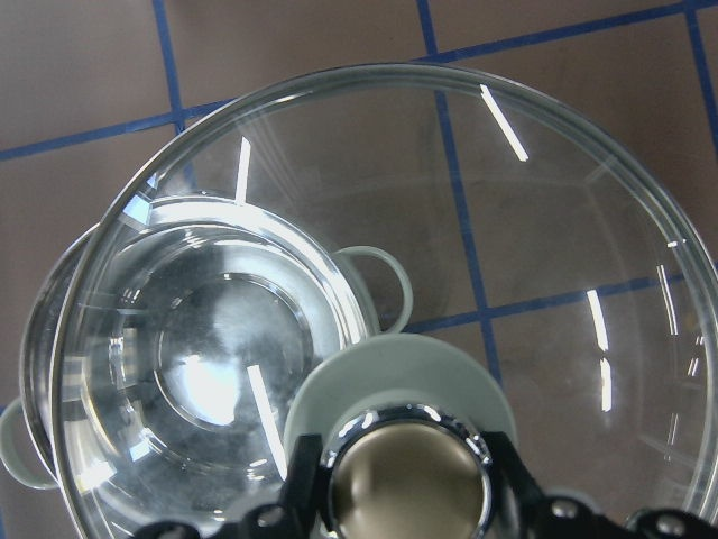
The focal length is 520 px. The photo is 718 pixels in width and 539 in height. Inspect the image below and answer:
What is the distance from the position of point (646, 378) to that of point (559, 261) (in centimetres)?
13.0

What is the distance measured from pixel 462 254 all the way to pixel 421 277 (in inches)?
1.71

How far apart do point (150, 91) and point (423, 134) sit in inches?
10.22

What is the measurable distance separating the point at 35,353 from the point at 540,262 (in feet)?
1.339

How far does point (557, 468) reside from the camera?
1.534 ft

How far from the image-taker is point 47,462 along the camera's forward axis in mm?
354

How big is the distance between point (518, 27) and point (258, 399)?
403mm

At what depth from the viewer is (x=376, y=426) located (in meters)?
0.139

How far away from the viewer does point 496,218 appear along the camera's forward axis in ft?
1.546

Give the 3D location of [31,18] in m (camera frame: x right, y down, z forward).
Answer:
(-0.321, -0.238, 0.495)

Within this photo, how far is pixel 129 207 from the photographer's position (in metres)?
0.213

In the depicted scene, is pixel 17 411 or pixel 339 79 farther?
pixel 17 411

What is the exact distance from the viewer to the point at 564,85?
470mm

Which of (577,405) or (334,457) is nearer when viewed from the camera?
(334,457)

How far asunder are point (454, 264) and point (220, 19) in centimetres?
31.8

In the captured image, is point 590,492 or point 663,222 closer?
point 663,222

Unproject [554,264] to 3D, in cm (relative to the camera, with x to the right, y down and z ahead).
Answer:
(17.1, -0.1, 46.8)

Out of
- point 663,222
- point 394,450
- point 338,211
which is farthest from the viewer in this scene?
point 338,211

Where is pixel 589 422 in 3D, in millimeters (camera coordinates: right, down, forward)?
(202, 141, 467)

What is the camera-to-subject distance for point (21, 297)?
19.29 inches

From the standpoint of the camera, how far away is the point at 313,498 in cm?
13.0

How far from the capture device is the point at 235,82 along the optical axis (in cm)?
48.6

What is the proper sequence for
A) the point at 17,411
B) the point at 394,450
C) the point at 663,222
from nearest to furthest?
the point at 394,450 → the point at 663,222 → the point at 17,411
